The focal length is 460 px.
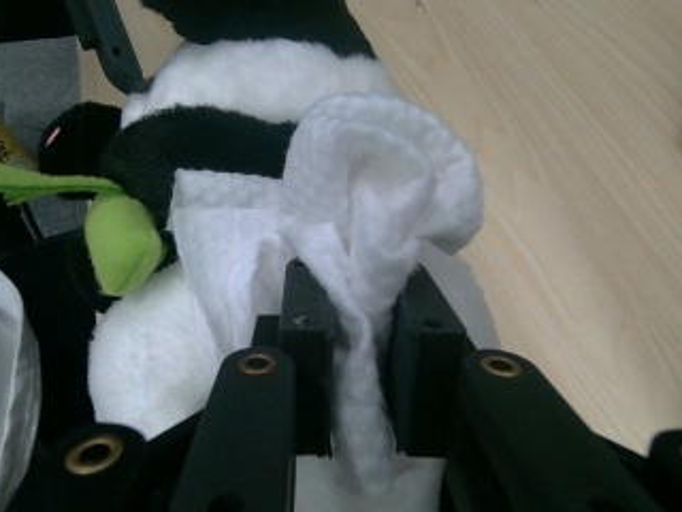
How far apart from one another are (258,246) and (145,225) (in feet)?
0.185

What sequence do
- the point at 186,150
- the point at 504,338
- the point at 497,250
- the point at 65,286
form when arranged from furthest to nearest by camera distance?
the point at 65,286 > the point at 497,250 > the point at 504,338 > the point at 186,150

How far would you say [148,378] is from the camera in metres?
0.115

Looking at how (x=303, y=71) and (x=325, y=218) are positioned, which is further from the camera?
(x=303, y=71)

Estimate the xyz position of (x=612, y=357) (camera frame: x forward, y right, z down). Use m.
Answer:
(0.225, 0.126, 0.047)

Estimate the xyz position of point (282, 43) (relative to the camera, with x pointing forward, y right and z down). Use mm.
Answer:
(157, -20, -72)

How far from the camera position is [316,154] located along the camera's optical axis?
88 mm

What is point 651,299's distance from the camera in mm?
239

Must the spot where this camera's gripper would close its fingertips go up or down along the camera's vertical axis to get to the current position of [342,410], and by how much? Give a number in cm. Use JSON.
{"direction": "down", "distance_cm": 2.0}

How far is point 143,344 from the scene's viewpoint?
0.388ft

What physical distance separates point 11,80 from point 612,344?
1663 mm

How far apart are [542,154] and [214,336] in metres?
0.247

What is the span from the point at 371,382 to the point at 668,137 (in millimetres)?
294

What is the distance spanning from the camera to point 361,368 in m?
0.087

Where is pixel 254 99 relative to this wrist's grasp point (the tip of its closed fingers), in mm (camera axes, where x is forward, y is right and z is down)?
(39, -29, -61)

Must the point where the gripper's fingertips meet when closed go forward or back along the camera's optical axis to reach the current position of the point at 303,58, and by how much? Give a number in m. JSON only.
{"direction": "forward", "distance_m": 0.044}

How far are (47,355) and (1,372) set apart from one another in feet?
0.148

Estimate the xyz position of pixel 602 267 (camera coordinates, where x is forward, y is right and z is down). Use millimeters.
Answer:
(248, 133, 6)

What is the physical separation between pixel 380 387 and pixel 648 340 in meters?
0.197

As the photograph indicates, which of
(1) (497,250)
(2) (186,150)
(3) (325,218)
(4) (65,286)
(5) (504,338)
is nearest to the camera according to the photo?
(3) (325,218)

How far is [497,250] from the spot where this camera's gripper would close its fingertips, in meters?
0.163

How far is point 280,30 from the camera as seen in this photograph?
0.158 meters

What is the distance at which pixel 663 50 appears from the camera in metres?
0.330

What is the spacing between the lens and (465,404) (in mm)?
68

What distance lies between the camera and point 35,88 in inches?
50.88

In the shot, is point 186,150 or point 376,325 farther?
point 186,150

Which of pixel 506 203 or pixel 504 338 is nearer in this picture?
pixel 504 338
